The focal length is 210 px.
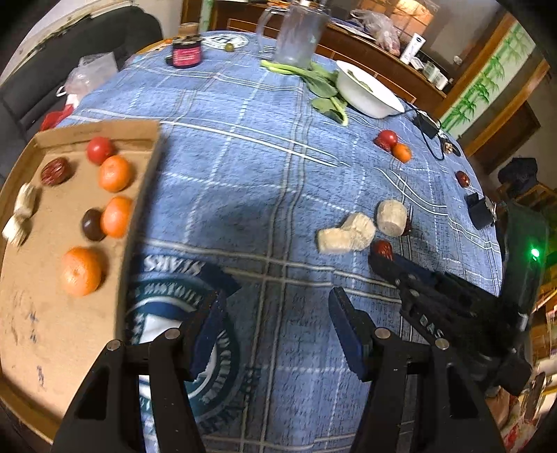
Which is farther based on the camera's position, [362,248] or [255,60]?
[255,60]

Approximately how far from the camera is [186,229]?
162 millimetres

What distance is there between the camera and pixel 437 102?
23.46 inches

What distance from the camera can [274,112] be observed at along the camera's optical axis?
9.48 inches

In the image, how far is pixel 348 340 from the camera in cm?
7.6

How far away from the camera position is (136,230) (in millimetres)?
150

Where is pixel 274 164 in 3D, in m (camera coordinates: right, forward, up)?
(-0.004, 0.218, 0.074)

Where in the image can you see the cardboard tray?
[21,314]

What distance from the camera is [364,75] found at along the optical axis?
322 millimetres

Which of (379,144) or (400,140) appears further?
(400,140)

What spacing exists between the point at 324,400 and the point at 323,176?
0.671 ft

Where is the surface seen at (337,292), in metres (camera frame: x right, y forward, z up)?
(0.029, 0.101, -0.028)

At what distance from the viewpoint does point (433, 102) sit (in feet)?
1.986

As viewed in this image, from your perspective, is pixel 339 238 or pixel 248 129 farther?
pixel 248 129

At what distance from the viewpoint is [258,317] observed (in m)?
0.152

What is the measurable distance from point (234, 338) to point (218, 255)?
0.065m

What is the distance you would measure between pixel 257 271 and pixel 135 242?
0.104 meters

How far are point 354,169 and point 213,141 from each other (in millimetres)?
156
